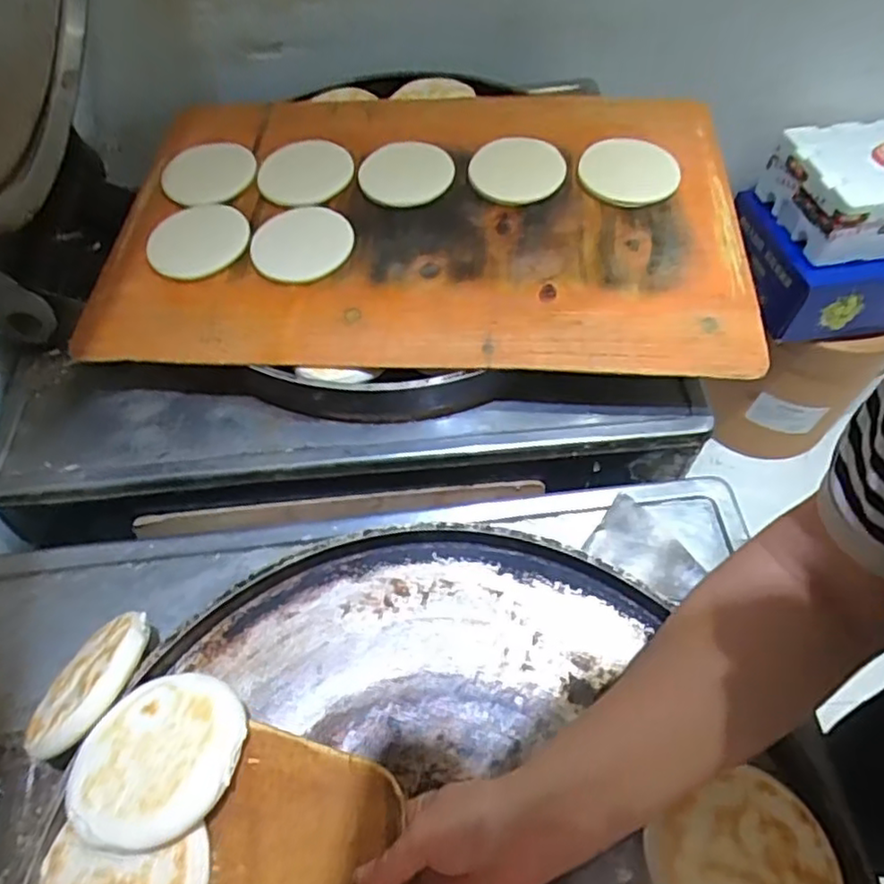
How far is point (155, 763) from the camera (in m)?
0.429
